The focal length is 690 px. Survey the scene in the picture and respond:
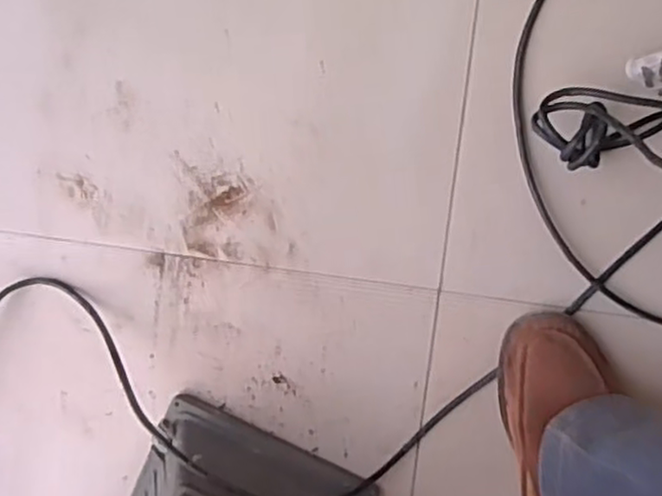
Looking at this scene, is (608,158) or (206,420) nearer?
(608,158)

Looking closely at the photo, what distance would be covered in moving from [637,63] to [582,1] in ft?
0.220

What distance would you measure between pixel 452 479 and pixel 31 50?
0.521 m

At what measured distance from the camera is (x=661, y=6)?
535 mm

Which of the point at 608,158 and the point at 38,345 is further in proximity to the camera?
the point at 38,345

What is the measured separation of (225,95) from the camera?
58.0cm

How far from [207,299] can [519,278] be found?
0.885 ft

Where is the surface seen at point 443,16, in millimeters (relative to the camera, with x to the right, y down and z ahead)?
(93, -191, 552)

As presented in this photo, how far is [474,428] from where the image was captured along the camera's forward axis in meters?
0.601

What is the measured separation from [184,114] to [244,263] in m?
0.137

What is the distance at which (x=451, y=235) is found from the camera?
58.0cm

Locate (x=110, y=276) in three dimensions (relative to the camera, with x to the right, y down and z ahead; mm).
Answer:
(-194, 24, 614)

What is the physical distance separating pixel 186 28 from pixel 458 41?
0.227 metres

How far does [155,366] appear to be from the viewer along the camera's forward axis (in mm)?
623

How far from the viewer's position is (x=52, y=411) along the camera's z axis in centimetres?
64.2

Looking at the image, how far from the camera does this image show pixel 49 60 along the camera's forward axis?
589mm

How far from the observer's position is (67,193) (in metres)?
0.607

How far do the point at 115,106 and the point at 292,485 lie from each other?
357 millimetres

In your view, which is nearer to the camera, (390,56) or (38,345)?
(390,56)

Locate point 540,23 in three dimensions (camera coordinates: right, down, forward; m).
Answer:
(0.170, -0.182, 0.544)

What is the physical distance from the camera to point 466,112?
1.843 feet
